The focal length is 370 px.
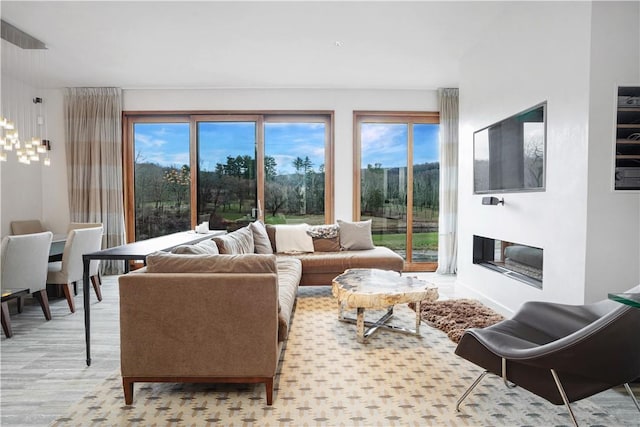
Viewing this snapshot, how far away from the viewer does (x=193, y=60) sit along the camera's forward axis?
4.57 meters

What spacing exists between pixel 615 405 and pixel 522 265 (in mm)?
1468

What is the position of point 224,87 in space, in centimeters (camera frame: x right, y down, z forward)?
(-146, -193, 566)

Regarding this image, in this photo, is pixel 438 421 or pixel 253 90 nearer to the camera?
pixel 438 421

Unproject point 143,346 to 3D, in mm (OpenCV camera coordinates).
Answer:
(-960, 723, 2010)

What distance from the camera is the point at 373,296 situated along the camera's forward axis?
9.24 ft

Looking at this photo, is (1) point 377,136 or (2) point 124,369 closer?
(2) point 124,369

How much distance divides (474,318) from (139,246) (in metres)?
3.03

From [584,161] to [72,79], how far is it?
20.3ft

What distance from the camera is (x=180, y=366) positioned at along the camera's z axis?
6.64 ft

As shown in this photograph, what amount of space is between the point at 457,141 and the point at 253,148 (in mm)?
3187

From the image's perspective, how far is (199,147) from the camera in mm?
5859

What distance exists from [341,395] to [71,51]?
4.70m

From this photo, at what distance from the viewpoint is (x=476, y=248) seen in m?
4.21

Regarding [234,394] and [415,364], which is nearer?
[234,394]

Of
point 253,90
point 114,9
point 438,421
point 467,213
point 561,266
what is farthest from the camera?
point 253,90

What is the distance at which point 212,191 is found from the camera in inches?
231

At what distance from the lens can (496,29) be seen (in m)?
3.63

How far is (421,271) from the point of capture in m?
5.94

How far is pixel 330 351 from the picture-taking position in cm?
279

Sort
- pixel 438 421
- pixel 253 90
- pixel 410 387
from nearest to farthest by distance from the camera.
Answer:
pixel 438 421
pixel 410 387
pixel 253 90

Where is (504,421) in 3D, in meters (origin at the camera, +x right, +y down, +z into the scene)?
(0.94, 1.06, 1.89)

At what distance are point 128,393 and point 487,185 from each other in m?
3.56
